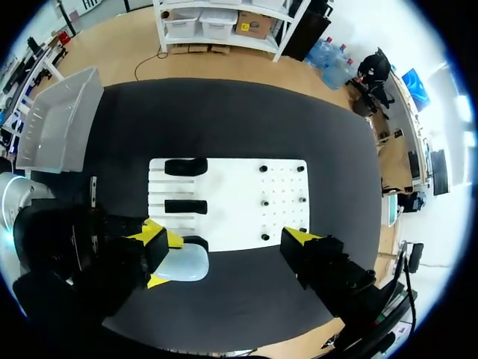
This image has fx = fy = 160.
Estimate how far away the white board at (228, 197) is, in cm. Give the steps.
Actual size ≈ 15.7 cm
Edges: (228, 158), (228, 250)
Size in the image = 250 - 158 = 92 px
Distance = focal length * actual size / size in the image = 160 * 15.7 / 92 = 27.3 cm
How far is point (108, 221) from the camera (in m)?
0.105
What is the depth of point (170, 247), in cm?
11.7
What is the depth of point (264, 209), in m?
0.266
